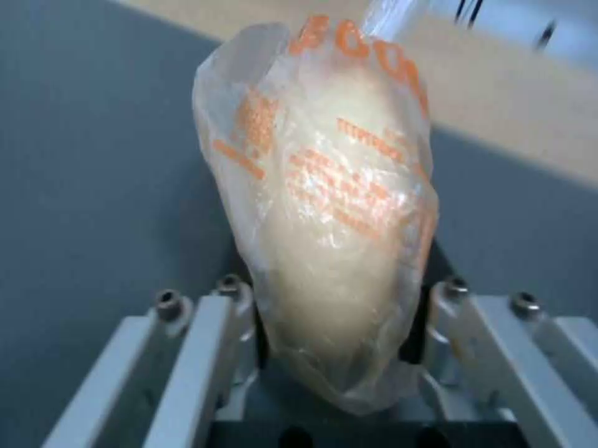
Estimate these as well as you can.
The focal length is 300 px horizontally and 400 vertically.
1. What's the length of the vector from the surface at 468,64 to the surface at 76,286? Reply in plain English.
Approximately 34.6 centimeters.
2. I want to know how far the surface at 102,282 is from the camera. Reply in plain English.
That's 10.6 centimeters.
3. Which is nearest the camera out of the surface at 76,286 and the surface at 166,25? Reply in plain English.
Looks like the surface at 76,286.
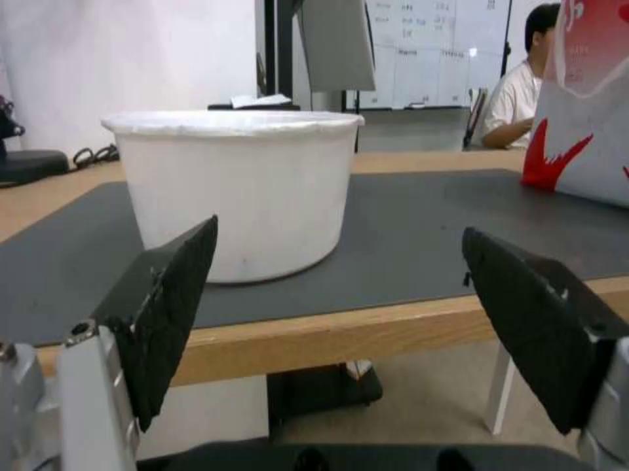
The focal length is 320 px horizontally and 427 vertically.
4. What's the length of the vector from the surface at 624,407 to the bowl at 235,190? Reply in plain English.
Approximately 21.7 centimeters.
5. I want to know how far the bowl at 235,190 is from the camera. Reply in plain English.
That's 23.7 centimeters.
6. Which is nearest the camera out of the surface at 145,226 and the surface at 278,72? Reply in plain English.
Looks like the surface at 145,226.
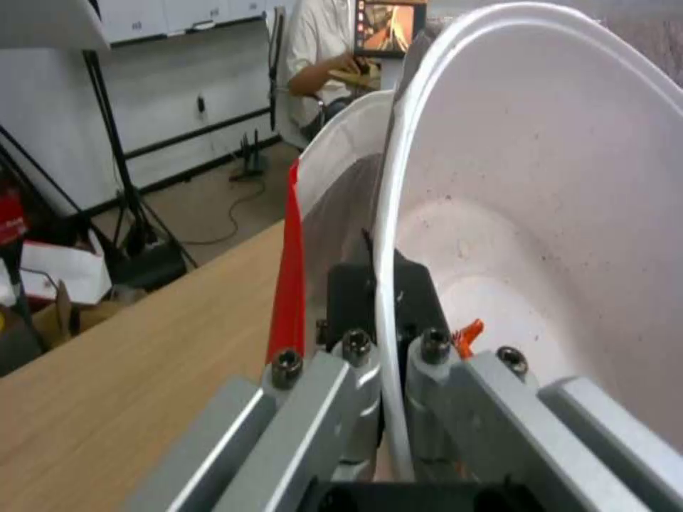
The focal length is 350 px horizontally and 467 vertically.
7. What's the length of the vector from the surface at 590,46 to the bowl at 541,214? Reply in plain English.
Approximately 7.9 centimeters.
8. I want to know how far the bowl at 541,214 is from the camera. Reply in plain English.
That's 23.1 centimeters.
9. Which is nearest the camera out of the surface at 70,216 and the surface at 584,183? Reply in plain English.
Looks like the surface at 584,183.
